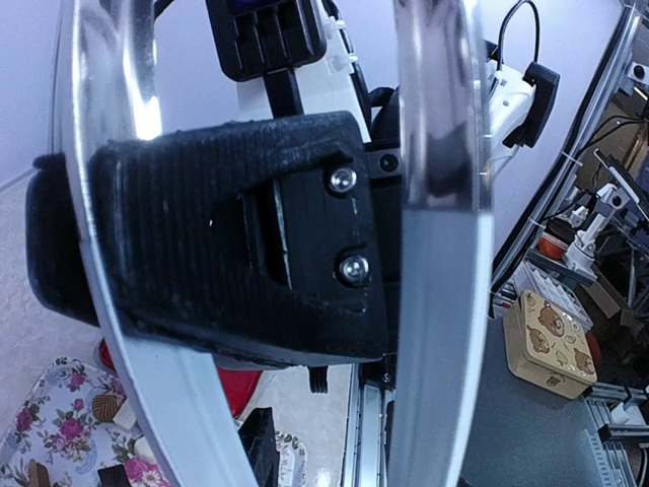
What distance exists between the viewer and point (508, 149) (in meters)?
0.354

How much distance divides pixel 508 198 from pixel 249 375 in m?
0.539

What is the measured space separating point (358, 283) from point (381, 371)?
0.425 m

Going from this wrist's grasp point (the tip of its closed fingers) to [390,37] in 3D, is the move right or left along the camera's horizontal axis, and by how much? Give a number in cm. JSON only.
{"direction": "right", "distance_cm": 10.2}

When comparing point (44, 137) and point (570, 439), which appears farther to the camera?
point (44, 137)

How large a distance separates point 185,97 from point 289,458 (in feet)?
1.959

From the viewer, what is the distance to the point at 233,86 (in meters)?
0.568

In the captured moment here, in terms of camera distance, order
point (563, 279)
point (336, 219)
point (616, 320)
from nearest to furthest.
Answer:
1. point (336, 219)
2. point (563, 279)
3. point (616, 320)

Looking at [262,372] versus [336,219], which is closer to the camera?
[336,219]

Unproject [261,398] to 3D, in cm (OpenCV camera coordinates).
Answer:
(-7.5, 17.9, 38.6)

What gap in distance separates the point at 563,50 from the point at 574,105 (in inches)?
4.01

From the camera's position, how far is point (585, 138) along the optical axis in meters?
0.512

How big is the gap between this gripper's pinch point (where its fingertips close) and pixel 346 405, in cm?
35.4

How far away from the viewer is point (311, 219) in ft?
0.252

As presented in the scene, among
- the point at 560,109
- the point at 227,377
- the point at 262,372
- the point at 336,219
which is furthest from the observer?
the point at 560,109

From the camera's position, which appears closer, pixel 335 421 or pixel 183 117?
pixel 335 421

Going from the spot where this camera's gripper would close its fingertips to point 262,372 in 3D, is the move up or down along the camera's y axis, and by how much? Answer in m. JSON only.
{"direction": "down", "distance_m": 0.107}

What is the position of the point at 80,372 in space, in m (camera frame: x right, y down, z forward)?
(-0.268, 0.140, 0.311)

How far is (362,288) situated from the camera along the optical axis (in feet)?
0.262

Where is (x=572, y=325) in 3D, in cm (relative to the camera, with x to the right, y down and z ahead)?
(51.7, 17.0, 61.5)

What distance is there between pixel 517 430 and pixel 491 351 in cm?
16.8

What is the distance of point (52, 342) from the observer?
327 millimetres

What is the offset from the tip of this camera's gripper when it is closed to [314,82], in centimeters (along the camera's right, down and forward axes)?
(-0.5, -10.7, 2.2)

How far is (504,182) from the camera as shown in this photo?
597 millimetres

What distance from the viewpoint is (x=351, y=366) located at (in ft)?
1.544

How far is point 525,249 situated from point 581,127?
261 mm

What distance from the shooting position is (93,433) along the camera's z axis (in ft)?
0.880
